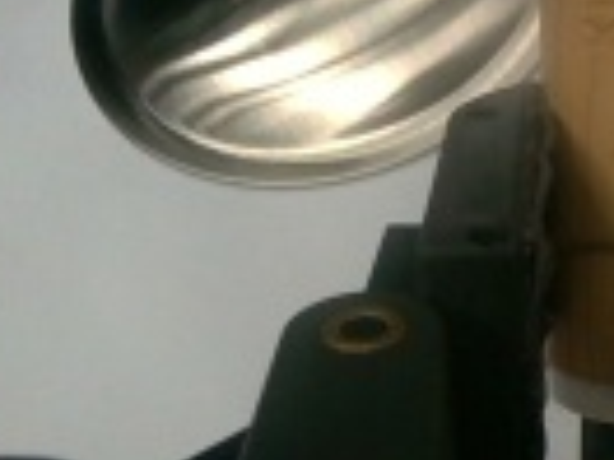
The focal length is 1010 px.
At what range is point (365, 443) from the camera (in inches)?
2.46

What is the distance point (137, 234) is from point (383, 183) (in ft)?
0.21

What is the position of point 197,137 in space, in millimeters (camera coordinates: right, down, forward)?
(-27, -25, 274)

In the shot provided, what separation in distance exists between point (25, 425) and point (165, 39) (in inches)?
4.12

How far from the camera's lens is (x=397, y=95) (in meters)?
0.26

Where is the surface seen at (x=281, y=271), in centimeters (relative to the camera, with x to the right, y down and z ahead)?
(-0.5, 1.0, 25.3)

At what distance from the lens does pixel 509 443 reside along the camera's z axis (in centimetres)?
7.8

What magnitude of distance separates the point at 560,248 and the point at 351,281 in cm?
15.2

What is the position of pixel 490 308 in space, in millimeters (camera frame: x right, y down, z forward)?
(14, 6, 75)

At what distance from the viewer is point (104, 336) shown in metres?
0.26

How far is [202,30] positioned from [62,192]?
0.06 meters

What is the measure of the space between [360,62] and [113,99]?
2.70 inches

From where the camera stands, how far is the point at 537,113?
0.317 ft

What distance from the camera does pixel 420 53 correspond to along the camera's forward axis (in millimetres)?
262

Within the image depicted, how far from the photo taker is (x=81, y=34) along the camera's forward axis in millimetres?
301

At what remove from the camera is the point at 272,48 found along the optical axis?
27.6 centimetres

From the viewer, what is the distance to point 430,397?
2.59 inches
